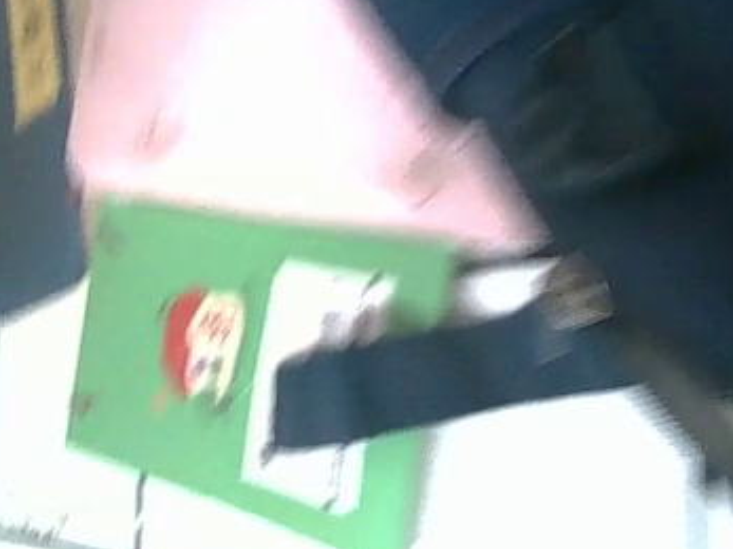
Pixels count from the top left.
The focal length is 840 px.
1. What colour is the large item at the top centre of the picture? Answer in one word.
Pink
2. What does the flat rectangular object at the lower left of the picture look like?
A book or folder
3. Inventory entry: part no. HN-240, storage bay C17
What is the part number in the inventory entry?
HN-240
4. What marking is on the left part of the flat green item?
A cartoon face with a red top
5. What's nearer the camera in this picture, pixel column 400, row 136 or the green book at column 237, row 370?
pixel column 400, row 136
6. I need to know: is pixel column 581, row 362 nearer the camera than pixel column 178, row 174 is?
yes
